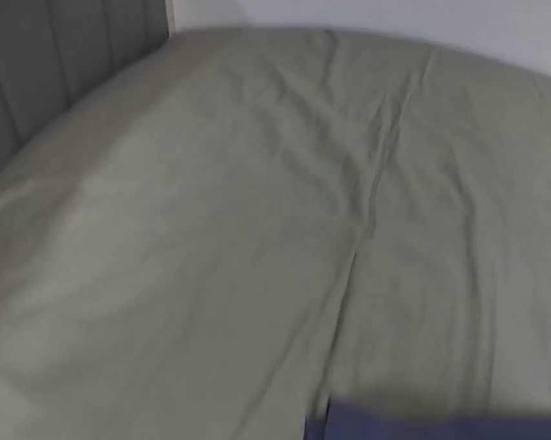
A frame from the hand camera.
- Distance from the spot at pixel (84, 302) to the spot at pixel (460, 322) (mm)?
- Around 306 mm
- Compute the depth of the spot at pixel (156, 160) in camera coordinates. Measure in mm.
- Around 432 mm
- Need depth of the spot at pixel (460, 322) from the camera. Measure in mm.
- Around 250 mm
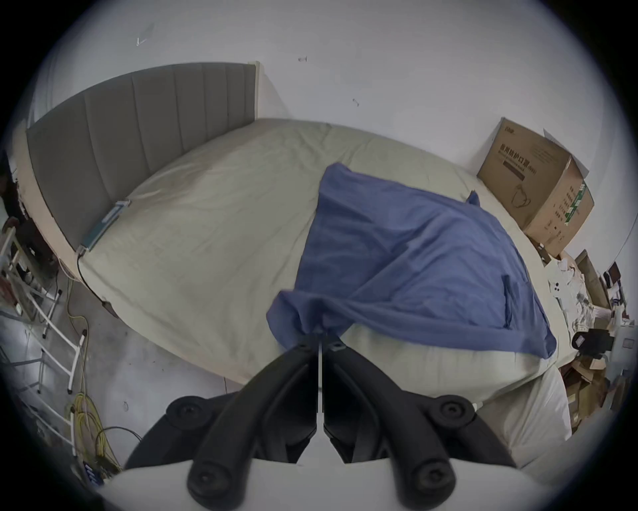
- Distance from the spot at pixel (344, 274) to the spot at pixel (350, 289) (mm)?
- Around 22 mm
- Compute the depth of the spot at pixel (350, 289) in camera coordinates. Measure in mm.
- Around 234 mm
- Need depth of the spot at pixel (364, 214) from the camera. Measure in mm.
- Around 335 mm
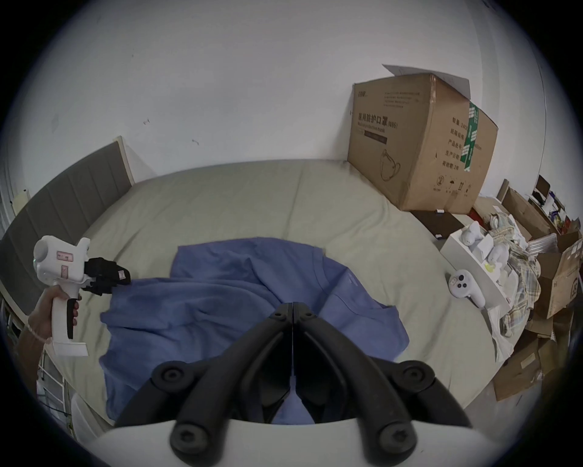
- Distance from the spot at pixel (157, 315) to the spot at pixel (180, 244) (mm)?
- Around 205 mm
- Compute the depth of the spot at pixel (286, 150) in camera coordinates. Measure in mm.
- Around 927 mm
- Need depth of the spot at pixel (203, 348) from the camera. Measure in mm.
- Around 205 mm
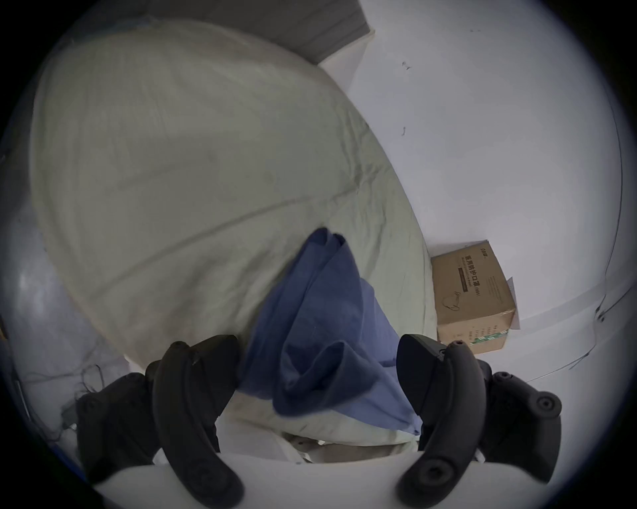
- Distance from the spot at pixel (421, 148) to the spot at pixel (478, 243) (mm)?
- Around 821 mm
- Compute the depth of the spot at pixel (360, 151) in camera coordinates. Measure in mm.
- Around 456 mm
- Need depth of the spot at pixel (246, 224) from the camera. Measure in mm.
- Around 127 mm
